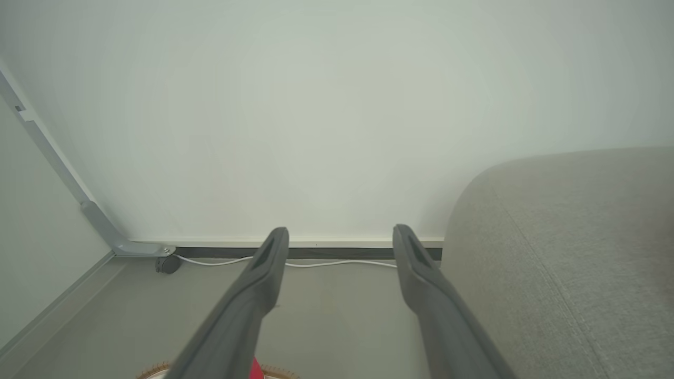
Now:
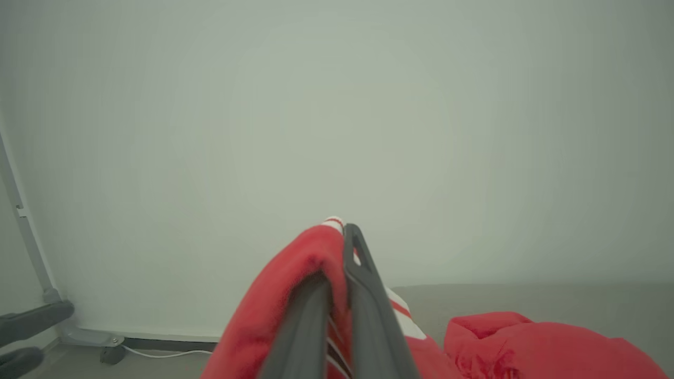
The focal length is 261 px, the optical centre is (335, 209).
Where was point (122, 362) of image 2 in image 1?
[179, 271]
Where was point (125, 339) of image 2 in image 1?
[177, 248]
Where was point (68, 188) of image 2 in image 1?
[62, 75]
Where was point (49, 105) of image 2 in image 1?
out of view
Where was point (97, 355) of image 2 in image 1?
[152, 265]
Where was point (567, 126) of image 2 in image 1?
out of view
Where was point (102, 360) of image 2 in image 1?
[158, 269]
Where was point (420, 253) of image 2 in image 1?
[543, 116]
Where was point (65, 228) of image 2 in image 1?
[77, 130]
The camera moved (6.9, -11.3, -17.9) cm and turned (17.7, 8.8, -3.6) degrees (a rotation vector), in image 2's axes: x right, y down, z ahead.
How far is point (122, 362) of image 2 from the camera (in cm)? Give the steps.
Match in image 1: (179, 271)
Lens distortion: too large to triangulate
Estimated depth ≈ 79.9 cm
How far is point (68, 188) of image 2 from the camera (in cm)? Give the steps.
Match in image 1: (62, 75)
Lens distortion: too large to triangulate
Estimated depth ≈ 69.9 cm
